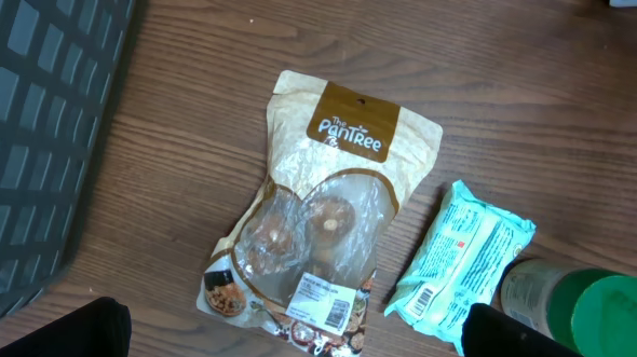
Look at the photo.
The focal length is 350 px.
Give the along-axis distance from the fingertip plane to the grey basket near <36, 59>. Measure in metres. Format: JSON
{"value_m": 0.134}
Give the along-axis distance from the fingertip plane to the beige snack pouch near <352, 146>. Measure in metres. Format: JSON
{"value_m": 0.203}
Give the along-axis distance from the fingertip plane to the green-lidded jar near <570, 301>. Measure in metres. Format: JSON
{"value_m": 0.104}
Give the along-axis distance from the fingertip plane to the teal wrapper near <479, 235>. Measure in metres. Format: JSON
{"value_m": 0.169}
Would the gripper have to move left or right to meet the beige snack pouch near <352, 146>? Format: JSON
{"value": "right"}
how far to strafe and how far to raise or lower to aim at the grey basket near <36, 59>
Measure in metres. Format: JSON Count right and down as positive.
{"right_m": -0.142, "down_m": -0.055}
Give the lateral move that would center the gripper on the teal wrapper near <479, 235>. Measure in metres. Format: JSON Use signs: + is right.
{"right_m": 0.152}
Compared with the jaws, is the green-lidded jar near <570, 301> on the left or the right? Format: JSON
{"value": "right"}
